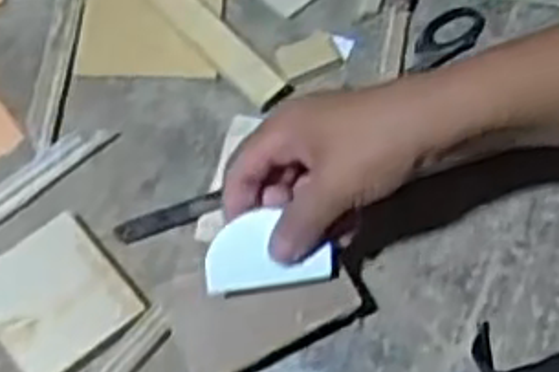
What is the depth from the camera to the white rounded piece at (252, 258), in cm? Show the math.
Edges: (204, 265), (333, 246)
Physical span across the line of sight ~ 6.6 cm
Apparent span = sqrt((333 - 204)**2 + (265 - 246)**2) = 130 px
Focal length ~ 1100 px
Depth = focal length * physical span / apparent span = 1100 * 6.6 / 130 = 55.8 cm
